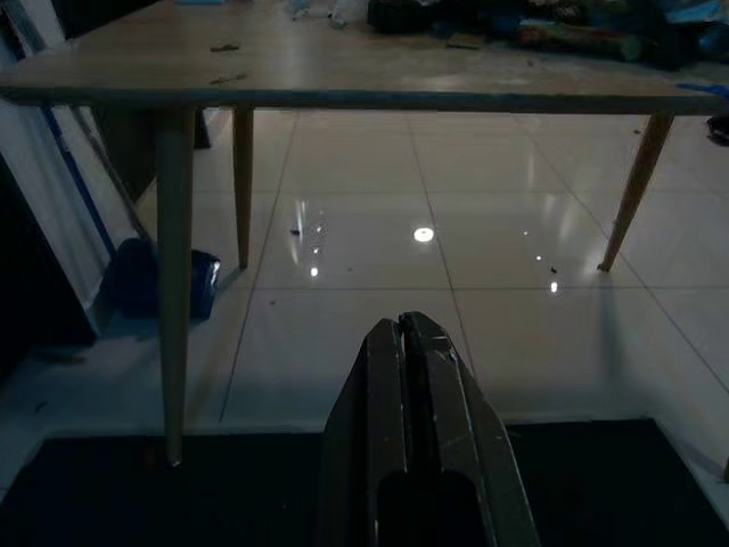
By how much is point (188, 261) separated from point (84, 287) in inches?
23.32

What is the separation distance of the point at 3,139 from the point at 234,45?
0.588 meters

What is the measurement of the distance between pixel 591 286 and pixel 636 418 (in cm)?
44.8

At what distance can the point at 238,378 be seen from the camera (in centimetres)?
107.9

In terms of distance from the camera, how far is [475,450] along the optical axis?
0.224 feet

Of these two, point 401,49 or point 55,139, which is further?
point 55,139

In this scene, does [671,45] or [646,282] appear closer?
[671,45]

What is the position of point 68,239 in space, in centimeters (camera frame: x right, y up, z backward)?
(-69.0, 7.0, -105.2)

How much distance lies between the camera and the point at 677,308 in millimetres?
1280

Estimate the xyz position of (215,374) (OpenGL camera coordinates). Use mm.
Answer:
(-365, -242, -1087)

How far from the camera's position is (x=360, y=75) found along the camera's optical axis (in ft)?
1.591

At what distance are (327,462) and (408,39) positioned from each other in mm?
640

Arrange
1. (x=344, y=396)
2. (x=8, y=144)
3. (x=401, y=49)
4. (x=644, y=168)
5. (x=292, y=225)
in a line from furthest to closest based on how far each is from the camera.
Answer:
(x=292, y=225)
(x=644, y=168)
(x=8, y=144)
(x=401, y=49)
(x=344, y=396)

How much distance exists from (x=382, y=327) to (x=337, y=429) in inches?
0.98

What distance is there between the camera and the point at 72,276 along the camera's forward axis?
1065mm

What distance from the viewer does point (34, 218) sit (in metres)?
0.942

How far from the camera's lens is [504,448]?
0.070m

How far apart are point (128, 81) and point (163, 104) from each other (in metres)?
0.048

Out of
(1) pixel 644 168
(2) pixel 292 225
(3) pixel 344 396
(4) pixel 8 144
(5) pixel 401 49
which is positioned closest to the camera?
(3) pixel 344 396

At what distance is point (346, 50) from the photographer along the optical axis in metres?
0.565

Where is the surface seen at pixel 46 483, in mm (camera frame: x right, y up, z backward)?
(-615, -402, -872)

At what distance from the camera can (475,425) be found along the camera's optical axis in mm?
73

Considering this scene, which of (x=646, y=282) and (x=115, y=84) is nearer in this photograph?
(x=115, y=84)
